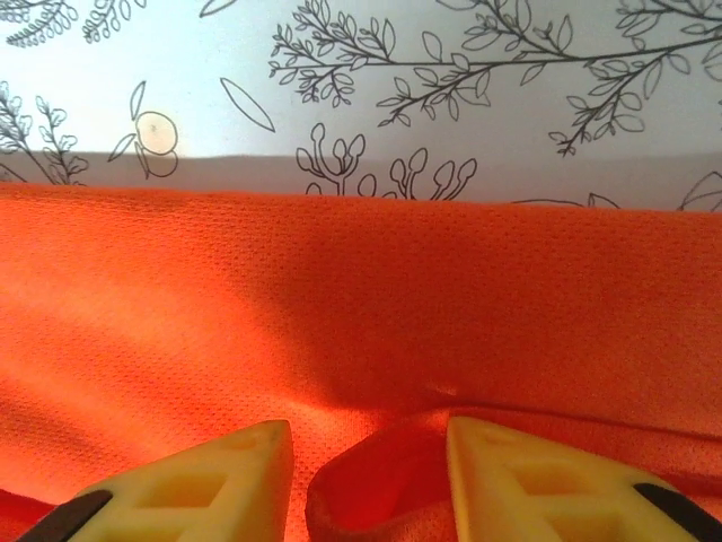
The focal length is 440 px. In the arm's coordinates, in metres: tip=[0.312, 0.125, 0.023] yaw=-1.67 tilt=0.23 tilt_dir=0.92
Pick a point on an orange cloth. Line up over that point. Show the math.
Orange cloth: at (172, 321)
Where the gripper would land: (370, 436)
Gap right in the image ≈ -0.045 m
Gap up in the image ≈ 0.022 m
Image right, in the arm's axes = (cos(yaw), sin(yaw)) = (cos(-1.67), sin(-1.67)) = (-0.099, -0.995)
Image up, in the arm's axes = (-sin(yaw), cos(yaw)) = (0.995, -0.099)
Move = gap right × image right + gap up × image up = -0.045 × (-0.099, -0.995) + 0.022 × (0.995, -0.099) = (0.026, 0.043) m
New position = tip + move = (0.312, 0.125) + (0.026, 0.043) = (0.338, 0.168) m
Distance to move = √(0.026² + 0.043²) = 0.050 m
Lined up before moving (within 0.02 m)? 0.050 ≥ 0.02, so no
